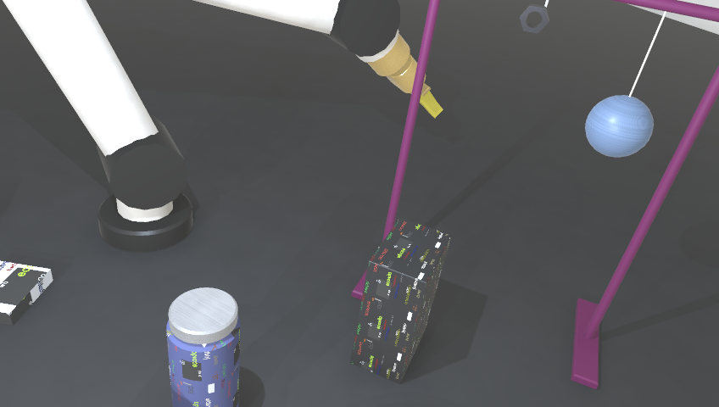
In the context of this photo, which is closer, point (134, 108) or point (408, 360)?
point (408, 360)

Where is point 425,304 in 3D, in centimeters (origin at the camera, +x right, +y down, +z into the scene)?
(7.3, 11.3, 59.4)

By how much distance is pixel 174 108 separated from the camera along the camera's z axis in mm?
1171

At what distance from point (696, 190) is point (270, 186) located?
0.930 m

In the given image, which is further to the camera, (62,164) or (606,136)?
(62,164)

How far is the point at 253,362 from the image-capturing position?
24.37 inches

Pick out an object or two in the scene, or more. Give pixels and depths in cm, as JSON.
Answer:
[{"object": "jar", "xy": [203, 348], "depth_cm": 45.8}, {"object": "nut", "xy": [534, 28], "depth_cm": 55.6}]

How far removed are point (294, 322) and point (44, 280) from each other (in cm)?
31.5

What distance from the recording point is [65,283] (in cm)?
68.4

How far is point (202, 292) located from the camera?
0.490 m

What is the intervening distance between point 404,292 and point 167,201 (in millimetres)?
375

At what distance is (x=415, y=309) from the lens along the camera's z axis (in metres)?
0.559

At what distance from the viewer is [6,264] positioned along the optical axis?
669mm

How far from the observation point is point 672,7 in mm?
509

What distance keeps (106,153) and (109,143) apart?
0.075 feet

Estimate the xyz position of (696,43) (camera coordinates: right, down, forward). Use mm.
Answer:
(1634, -775, 2591)

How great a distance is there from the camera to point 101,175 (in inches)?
35.72

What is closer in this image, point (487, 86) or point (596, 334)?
point (596, 334)
